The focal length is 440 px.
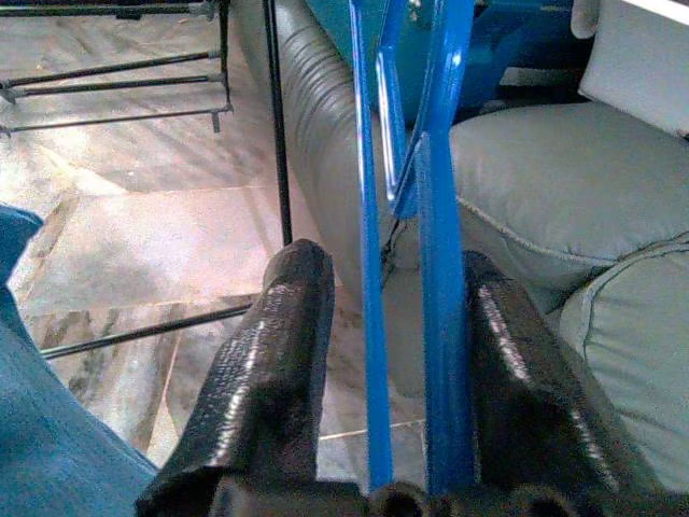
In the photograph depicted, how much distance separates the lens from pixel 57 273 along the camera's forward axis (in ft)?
2.841

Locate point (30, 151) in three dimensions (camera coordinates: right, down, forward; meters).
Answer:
(-0.737, -0.243, 1.024)

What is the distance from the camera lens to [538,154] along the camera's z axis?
40.2 cm

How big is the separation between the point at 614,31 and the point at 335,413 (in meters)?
0.677

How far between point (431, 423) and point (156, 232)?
0.984 m

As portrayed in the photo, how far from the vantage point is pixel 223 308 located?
0.880 m

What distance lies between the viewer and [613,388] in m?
0.306

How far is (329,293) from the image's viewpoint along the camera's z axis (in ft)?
0.278

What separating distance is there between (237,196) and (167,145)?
0.786 ft

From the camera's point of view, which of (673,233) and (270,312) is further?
(673,233)

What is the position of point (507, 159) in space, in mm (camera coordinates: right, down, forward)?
(150, -88, 405)

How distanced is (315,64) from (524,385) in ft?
2.279

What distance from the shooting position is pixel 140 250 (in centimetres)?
92.7

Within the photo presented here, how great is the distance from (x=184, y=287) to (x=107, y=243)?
19.7cm

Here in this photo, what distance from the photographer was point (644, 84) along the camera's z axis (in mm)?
441

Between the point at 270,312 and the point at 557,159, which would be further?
the point at 557,159

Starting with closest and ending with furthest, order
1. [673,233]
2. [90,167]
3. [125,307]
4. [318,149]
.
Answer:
[673,233] → [318,149] → [125,307] → [90,167]

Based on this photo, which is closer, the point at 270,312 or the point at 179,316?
the point at 270,312

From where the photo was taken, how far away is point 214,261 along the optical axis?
93.8cm

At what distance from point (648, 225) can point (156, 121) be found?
1.134 m

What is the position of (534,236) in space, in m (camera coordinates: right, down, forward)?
(0.156, -0.015, 0.361)

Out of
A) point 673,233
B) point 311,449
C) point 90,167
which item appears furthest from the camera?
point 90,167

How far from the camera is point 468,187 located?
0.411 metres
